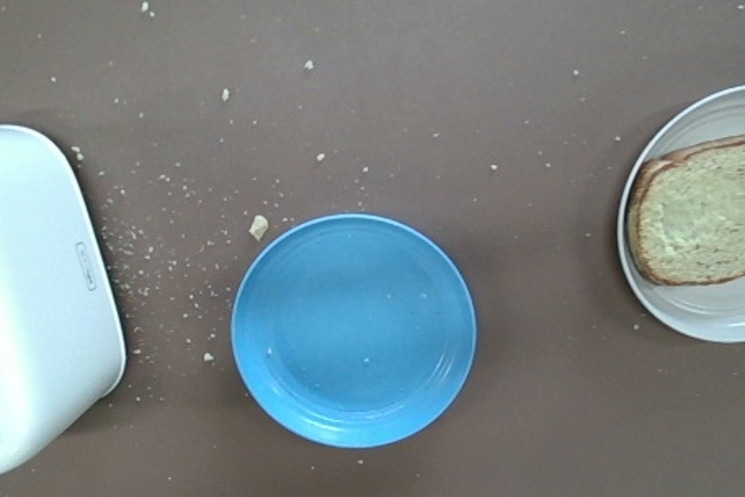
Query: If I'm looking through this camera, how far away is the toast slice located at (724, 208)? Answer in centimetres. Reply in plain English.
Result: The toast slice located at (724, 208) is at a depth of 48.0 centimetres.
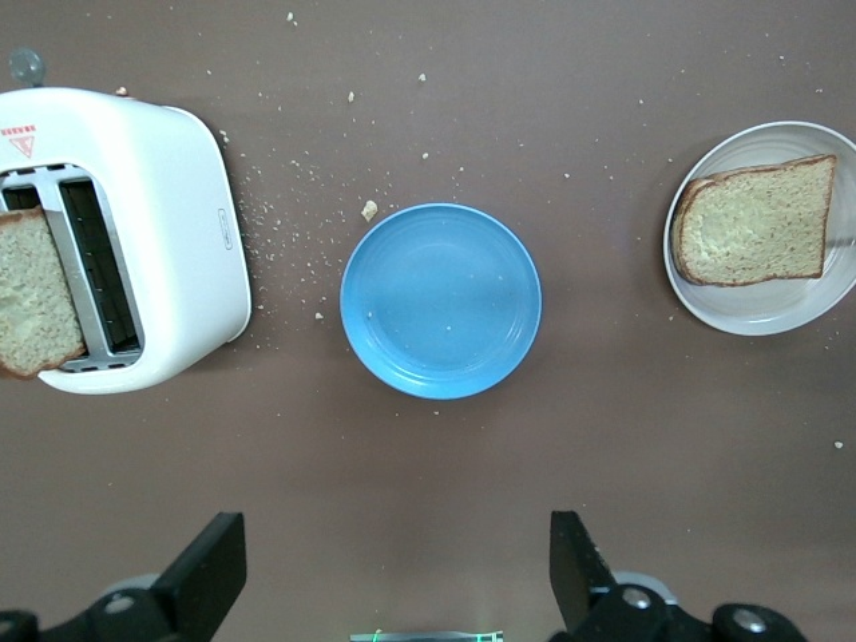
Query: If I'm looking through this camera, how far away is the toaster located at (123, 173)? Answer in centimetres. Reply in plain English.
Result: The toaster located at (123, 173) is at a depth of 35.5 centimetres.
